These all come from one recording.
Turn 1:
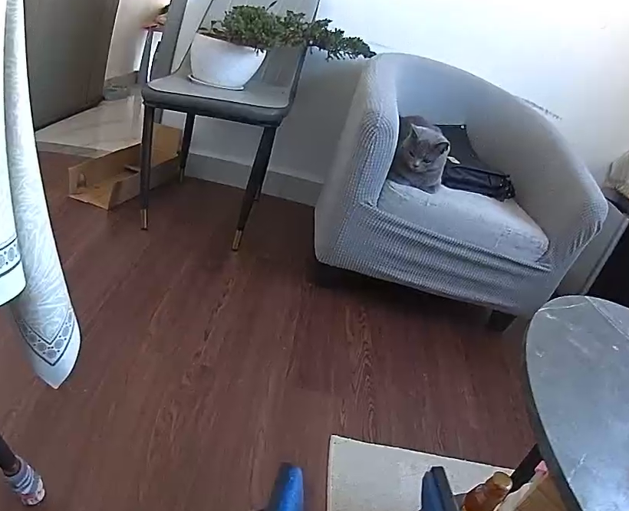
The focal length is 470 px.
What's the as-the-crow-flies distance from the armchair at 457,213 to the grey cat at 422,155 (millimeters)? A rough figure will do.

171 millimeters.

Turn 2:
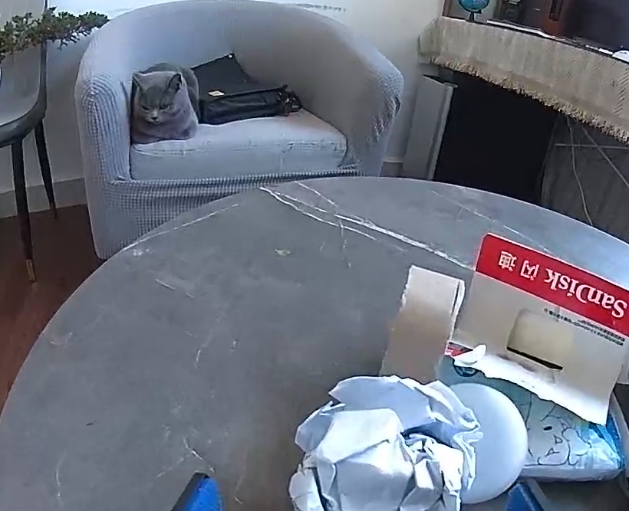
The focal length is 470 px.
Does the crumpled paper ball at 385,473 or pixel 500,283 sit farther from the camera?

Pixel 500,283.

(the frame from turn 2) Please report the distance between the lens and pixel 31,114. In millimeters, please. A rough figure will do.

1026 millimeters.

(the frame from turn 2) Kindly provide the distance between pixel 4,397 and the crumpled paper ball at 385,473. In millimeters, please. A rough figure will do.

953 millimeters.

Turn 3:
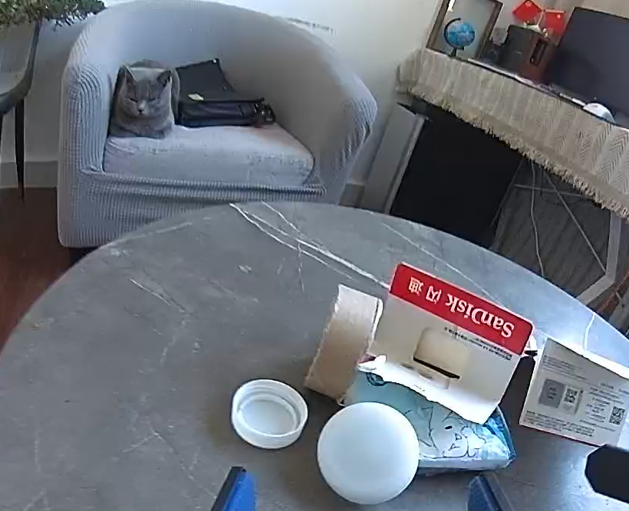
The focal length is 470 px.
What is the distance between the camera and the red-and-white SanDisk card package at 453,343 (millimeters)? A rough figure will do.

219 millimeters.

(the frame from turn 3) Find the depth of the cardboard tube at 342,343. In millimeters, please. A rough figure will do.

185 millimeters.

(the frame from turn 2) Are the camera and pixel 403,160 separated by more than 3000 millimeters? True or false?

False.

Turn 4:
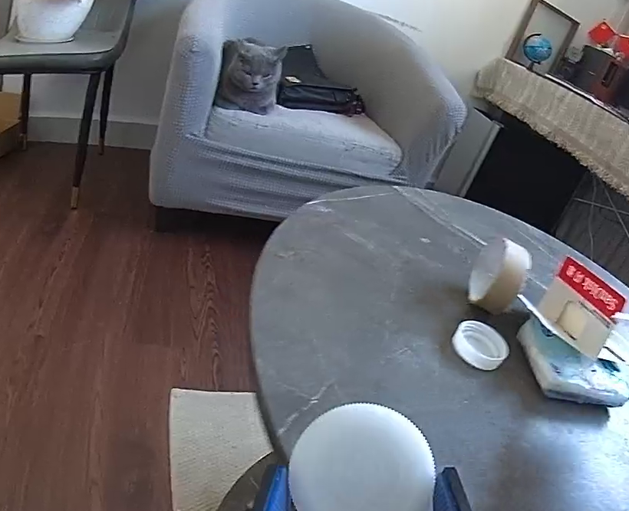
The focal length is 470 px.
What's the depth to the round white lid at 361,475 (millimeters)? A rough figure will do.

106 millimeters.

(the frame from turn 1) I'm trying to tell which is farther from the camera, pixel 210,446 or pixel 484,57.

Pixel 484,57.

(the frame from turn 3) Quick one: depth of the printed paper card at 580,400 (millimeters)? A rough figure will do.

223 millimeters.

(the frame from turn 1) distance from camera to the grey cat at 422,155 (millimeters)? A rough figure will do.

1061 millimeters.

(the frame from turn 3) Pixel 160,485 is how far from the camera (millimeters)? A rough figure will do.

149 millimeters.

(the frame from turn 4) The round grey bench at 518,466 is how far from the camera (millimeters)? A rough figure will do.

187 millimeters.

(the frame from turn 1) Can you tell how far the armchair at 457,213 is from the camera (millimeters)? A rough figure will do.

1117 millimeters.

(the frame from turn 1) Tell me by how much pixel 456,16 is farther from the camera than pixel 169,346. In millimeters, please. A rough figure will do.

470 millimeters.

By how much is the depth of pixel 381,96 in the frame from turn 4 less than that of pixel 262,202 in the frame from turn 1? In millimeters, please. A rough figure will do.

432 millimeters.

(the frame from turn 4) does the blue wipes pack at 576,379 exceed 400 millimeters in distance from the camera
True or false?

False.

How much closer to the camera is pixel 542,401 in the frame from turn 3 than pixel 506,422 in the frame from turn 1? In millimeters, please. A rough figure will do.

792 millimeters.

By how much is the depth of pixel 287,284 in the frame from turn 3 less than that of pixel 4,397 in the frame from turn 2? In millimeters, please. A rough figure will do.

480 millimeters.

